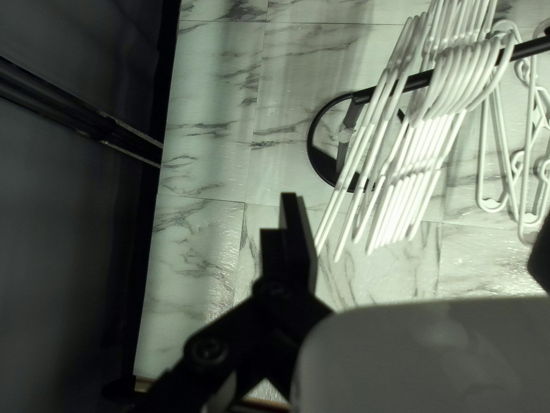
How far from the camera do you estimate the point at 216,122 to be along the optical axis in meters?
0.712

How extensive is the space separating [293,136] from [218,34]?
226mm

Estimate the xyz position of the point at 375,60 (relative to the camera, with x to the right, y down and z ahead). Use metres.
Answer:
(0.159, -0.232, 0.688)

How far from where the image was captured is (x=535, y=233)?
63.2 centimetres

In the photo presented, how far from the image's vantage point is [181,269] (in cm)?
69.2

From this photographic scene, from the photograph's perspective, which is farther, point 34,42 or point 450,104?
point 34,42

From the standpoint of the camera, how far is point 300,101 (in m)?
0.697

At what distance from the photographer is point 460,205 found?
2.133 ft

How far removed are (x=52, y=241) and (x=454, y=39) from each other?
1.921ft

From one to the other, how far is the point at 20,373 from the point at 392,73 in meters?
0.597

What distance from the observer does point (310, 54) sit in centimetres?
70.3

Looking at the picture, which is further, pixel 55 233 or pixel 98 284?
pixel 98 284

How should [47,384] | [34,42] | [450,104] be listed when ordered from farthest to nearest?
[47,384], [34,42], [450,104]

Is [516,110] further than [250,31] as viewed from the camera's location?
No

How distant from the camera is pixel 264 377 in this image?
0.362 feet

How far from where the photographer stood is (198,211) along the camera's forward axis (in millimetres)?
699

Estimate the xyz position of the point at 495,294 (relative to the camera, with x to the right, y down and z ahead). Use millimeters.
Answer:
(320, 128, 631)

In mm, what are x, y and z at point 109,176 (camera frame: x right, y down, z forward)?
(-309, -56, 763)

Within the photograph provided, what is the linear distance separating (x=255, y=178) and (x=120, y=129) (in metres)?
0.283

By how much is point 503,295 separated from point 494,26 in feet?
1.321

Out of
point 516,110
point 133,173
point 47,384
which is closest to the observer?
point 47,384

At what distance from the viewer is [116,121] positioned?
75.1 cm

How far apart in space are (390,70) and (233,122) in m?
0.406
